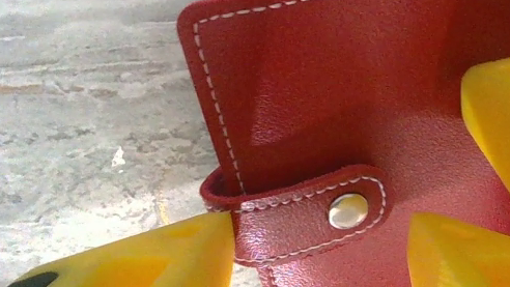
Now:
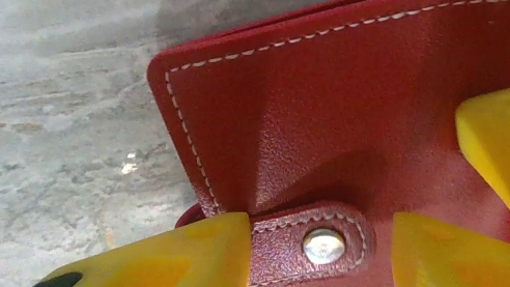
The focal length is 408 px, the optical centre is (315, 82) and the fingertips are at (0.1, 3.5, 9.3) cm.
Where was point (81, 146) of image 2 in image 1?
[151, 115]
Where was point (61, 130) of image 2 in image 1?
[135, 97]
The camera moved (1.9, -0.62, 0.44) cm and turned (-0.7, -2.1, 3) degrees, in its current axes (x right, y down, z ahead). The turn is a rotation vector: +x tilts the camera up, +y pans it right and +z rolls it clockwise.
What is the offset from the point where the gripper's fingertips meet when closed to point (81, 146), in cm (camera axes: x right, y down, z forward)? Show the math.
In image 1: (151, 115)
Lens distortion: small
Corrected for the turn = (151, 115) rotated by (0.7, 2.1, -3) degrees = (170, 118)
Shift in x = 170 − 81 = 89 px
Pixels from centre = 170 − 315 = -145 px
Depth = (focal length × move right − pixels from centre × move ahead) / shift = (408 × 1.9 − (-145) × 0.44) / 89 = (775.2 − (-63.8)) / 89 = 839 / 89 = 9.4 cm
Right of the camera = (x − centre x) × depth / focal length = (81 − 315) × 9.4 / 408 = -5.4 cm
Down from the camera = (y − centre y) × depth / focal length = (146 − 82) × 9.4 / 408 = 1.5 cm
From the fingertips = (right, down, depth) − fingertips = (-5.4, 1.5, 9.4) − (0.1, 3.5, 9.3) = (-5.5, -2.0, 0.1) cm
Between the fingers? no
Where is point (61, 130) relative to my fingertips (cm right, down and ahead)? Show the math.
In image 1: (135, 97)
Lens distortion: small
Corrected for the turn = (135, 97) rotated by (0.7, 2.1, -3) degrees = (154, 101)
Shift in x = 154 − 61 = 93 px
Pixels from centre = 154 − 315 = -161 px
Depth = (focal length × move right − pixels from centre × move ahead) / shift = (408 × 1.9 − (-161) × 0.44) / 93 = (775.2 − (-70.84)) / 93 = 846.04 / 93 = 9.1 cm
Right of the camera = (x − centre x) × depth / focal length = (61 − 315) × 9.1 / 408 = -5.7 cm
Down from the camera = (y − centre y) × depth / focal length = (130 − 82) × 9.1 / 408 = 1.1 cm
From the fingertips = (right, down, depth) − fingertips = (-5.7, 1.1, 9.1) − (0.1, 3.5, 9.3) = (-5.8, -2.4, -0.2) cm
Between the fingers? no
